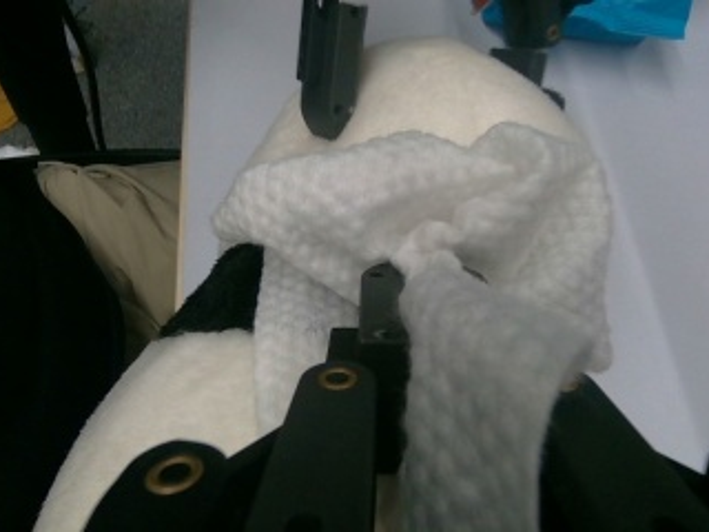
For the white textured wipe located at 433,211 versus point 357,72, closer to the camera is the white textured wipe located at 433,211.
